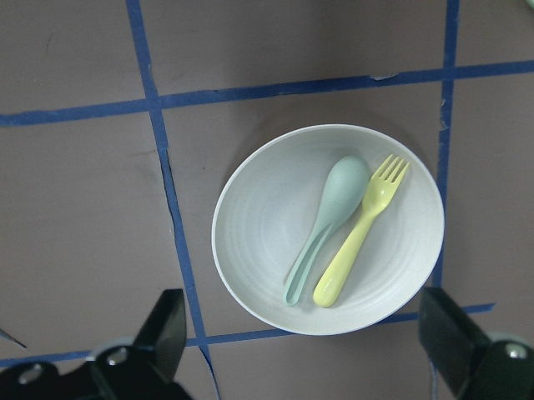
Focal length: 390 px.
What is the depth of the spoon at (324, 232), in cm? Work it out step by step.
Actual size ≈ 14.3 cm
Edges: (294, 303), (357, 158)
Apparent size = √((357 - 294)² + (303 - 158)²) = 158 px
Depth = focal length · actual size / apparent size = 390 · 14.3 / 158 = 35.3 cm
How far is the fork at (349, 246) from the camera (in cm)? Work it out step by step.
Actual size ≈ 15.4 cm
Edges: (318, 304), (398, 157)
Apparent size = √((398 - 318)² + (304 - 157)²) = 167 px
Depth = focal length · actual size / apparent size = 390 · 15.4 / 167 = 36.0 cm
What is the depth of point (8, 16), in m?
0.28
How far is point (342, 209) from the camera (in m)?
0.33
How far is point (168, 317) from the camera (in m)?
0.12
